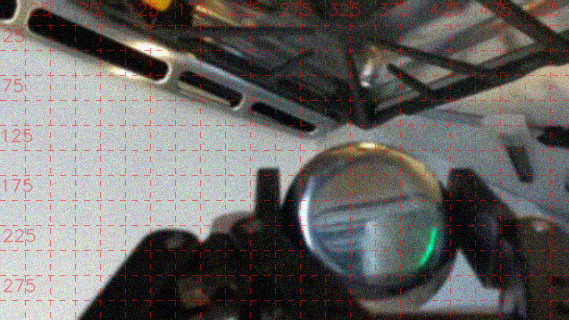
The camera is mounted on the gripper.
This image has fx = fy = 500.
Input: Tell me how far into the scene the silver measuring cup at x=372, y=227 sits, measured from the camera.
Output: about 15 centimetres
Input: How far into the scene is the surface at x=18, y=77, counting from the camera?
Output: about 52 centimetres
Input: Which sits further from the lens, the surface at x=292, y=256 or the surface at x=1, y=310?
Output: the surface at x=1, y=310
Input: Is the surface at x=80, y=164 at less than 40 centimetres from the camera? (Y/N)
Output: N
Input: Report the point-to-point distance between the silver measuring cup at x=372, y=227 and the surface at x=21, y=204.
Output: about 47 centimetres
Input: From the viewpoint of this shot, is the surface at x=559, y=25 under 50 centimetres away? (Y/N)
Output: Y
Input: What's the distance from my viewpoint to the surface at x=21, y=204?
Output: about 51 centimetres
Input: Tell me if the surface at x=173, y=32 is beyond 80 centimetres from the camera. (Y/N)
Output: N
